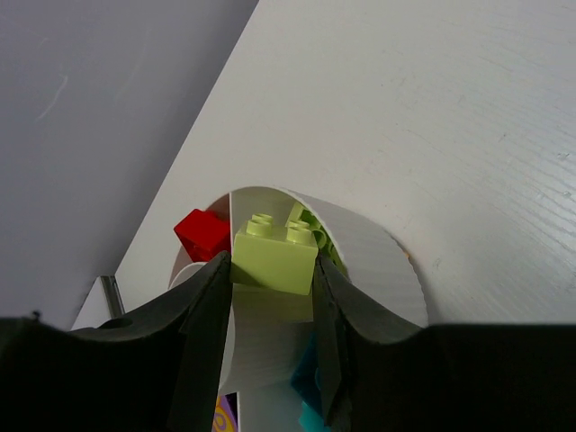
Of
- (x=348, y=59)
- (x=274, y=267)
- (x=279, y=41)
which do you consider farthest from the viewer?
(x=279, y=41)

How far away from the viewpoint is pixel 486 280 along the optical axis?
0.623 ft

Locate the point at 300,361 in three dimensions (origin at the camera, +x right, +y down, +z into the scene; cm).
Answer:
(0.6, 6.9, 17.4)

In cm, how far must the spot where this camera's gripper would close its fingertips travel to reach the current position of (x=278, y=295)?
1.5

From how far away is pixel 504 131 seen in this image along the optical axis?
0.638ft

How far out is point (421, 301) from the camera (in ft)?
0.619

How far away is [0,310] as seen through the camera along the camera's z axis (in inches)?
20.24

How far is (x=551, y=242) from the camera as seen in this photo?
173mm

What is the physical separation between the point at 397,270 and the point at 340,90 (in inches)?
6.44

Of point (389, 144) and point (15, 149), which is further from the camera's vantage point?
point (15, 149)

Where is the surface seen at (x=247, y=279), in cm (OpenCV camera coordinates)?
(-1.6, 2.2, 13.5)

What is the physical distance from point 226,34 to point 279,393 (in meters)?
0.397

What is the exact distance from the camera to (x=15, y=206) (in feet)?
1.401

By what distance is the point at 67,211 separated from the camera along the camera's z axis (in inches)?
18.28

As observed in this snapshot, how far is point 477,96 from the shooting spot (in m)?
0.207

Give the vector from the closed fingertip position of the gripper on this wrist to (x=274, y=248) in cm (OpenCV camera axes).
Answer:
(0.1, -0.6, -1.7)

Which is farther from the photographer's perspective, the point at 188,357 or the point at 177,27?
the point at 177,27

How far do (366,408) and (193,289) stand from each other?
59 mm

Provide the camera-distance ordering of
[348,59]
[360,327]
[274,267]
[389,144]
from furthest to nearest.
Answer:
[348,59], [389,144], [274,267], [360,327]

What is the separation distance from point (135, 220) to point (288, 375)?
0.424 metres

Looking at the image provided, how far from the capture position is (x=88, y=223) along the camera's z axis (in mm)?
492

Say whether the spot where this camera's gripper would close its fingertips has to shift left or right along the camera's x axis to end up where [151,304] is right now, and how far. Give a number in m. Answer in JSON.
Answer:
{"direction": "left", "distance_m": 0.029}

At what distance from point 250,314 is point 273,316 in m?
0.011

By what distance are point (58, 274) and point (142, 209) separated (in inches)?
6.34

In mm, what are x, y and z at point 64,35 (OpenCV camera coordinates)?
(-221, -184, 344)

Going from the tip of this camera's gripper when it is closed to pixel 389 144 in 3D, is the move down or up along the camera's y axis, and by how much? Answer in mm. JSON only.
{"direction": "up", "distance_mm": 70}

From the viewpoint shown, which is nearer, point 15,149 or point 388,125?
point 388,125
